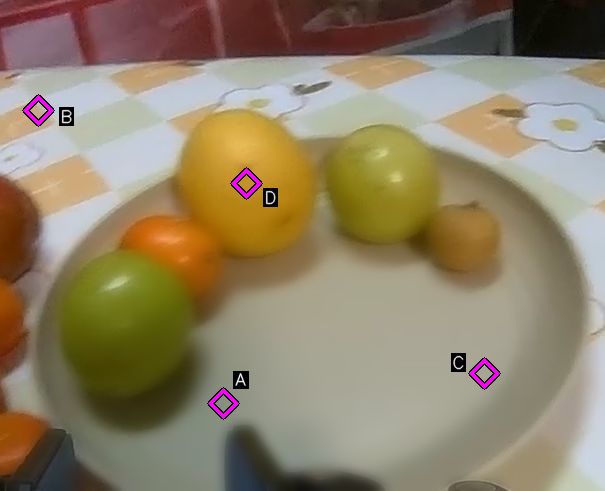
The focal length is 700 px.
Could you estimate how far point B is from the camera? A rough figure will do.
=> 46 cm
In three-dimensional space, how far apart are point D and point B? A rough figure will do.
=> 27 cm
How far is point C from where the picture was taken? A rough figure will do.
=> 23 cm
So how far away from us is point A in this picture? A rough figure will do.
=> 23 cm
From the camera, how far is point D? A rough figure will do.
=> 26 cm
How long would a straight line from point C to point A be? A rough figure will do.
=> 9 cm
